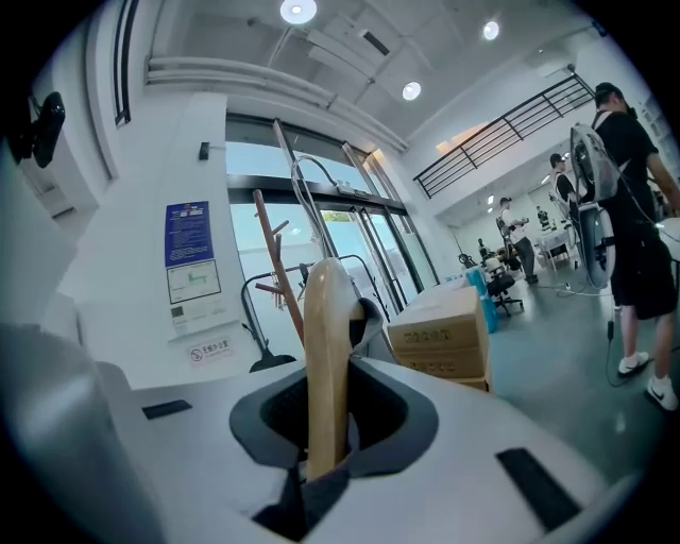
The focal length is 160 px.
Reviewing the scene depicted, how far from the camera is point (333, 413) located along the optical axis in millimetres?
70

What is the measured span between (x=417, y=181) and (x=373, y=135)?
1.733 m

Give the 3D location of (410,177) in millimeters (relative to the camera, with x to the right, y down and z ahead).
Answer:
(1973, -2750, 3879)

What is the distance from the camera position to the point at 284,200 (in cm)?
168.7

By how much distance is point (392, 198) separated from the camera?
11.268ft

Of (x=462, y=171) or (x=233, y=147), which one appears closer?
(x=233, y=147)

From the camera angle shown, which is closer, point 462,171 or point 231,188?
point 231,188

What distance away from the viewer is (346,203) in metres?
2.213

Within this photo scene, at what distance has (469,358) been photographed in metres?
0.429

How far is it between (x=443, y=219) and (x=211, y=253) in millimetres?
5174

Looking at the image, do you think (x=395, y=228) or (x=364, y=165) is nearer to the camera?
(x=395, y=228)

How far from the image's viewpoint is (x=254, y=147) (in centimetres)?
173.7

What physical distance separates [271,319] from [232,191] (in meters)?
1.254

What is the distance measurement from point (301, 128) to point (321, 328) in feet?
12.290

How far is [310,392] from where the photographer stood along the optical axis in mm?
75

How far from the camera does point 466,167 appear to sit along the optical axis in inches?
115.24

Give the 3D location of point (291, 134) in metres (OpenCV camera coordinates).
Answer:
(-0.882, -2.581, 2.298)

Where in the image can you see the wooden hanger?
(327,350)
